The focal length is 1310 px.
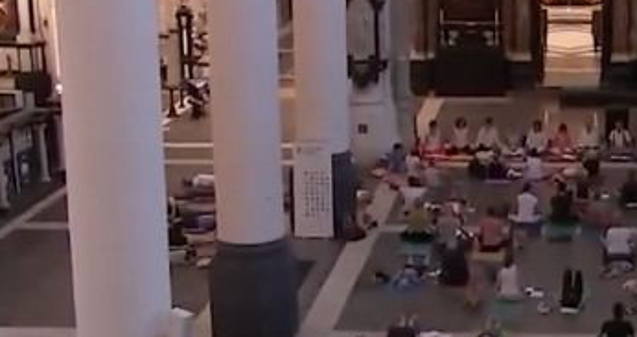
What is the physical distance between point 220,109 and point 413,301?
11.1 feet

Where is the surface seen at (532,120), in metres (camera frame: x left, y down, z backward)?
(-3.86, -0.86, -23.45)

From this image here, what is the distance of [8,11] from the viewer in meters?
22.7

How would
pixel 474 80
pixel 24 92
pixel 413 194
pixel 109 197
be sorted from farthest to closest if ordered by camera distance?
pixel 474 80, pixel 24 92, pixel 413 194, pixel 109 197

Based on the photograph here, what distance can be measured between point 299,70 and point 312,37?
49 cm

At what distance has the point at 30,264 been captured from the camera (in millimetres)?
15771

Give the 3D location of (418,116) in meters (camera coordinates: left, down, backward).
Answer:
(-1.86, -0.95, -24.19)

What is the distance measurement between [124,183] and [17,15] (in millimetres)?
14773

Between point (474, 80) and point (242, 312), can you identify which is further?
point (474, 80)

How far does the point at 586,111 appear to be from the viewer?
2378 centimetres

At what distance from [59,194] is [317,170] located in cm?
469

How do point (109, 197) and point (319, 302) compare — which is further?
point (319, 302)

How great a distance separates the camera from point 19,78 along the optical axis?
73.2 ft

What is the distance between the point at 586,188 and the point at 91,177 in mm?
10178

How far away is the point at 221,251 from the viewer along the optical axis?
1276 cm

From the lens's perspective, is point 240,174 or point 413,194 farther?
point 413,194

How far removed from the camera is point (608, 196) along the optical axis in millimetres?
18191

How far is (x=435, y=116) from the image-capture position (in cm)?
2426

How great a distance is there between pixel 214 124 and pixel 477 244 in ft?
15.0

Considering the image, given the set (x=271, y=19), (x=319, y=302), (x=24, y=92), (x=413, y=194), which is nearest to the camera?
(x=271, y=19)

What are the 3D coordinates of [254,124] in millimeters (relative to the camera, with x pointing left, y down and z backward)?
(580, -409, -12181)

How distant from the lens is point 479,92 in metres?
26.0

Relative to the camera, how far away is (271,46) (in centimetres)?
1206
